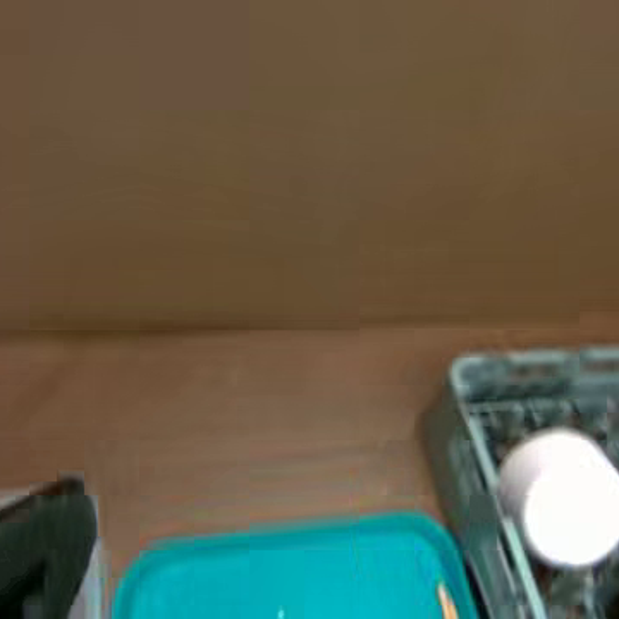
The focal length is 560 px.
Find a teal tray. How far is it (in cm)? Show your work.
Location: (365, 566)
Edge pixels: (133, 565), (461, 565)
Apparent span = 461 - 133 = 328 px
Physical span: about 29.0 cm
Depth = focal length * physical span / apparent span = 560 * 29.0 / 328 = 49.5 cm
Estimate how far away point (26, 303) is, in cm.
56.8
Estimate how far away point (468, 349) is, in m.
0.71
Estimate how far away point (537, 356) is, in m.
0.59
